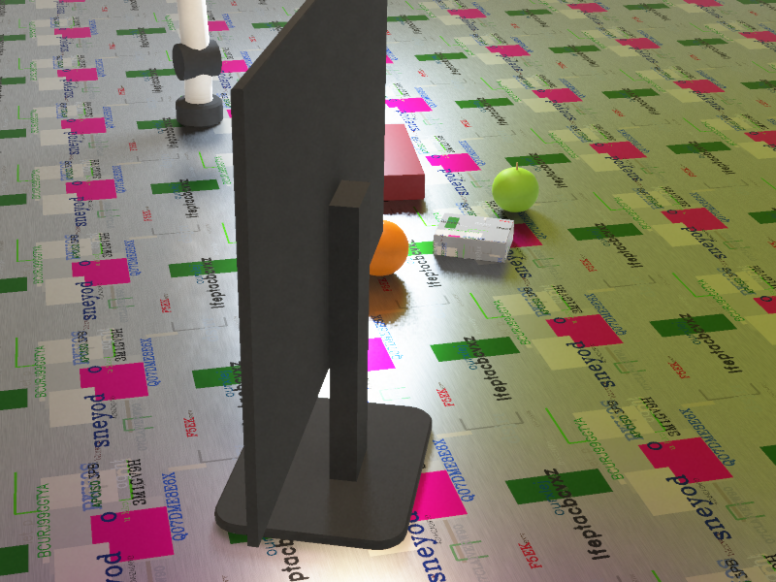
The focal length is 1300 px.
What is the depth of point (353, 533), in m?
1.114
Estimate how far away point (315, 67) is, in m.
0.966
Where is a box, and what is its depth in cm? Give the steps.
Location: (473, 238)
Edges: (435, 233), (511, 241)
Span in pixels = sqrt((511 - 435)^2 + (241 - 233)^2) = 76 px
Real span ≈ 9.5 cm
Distance from the camera = focal length * real span / span in pixels = 1300 * 9.5 / 76 = 162.5 cm
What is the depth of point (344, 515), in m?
1.136
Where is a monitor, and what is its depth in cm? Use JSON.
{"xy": [315, 290], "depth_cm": 104.4}
